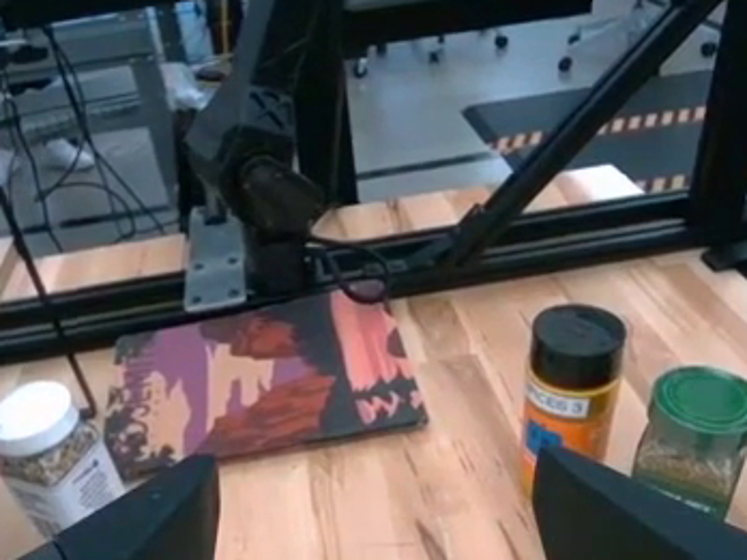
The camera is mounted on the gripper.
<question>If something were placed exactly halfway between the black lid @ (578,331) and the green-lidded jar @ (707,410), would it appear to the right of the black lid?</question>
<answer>yes</answer>
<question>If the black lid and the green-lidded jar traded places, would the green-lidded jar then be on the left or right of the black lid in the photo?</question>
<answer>left</answer>
